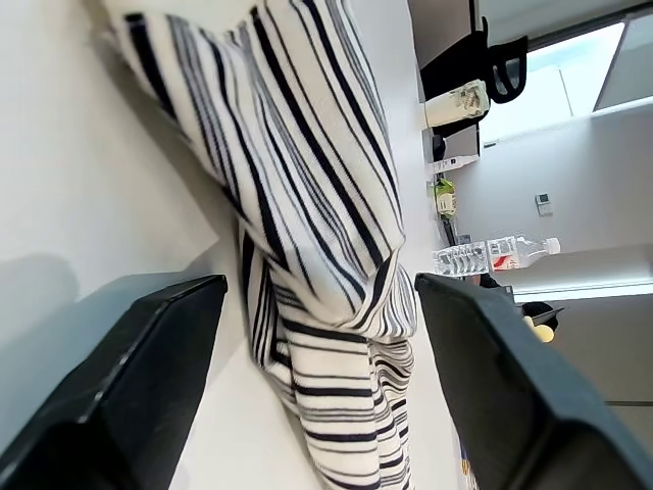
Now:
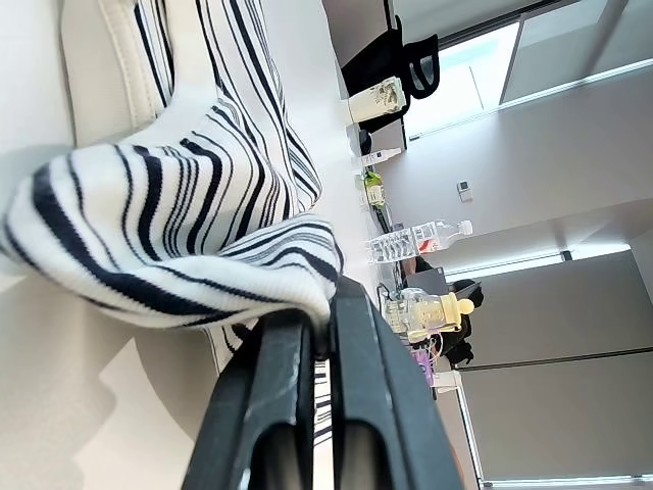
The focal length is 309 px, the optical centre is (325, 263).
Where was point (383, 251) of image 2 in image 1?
[450, 264]
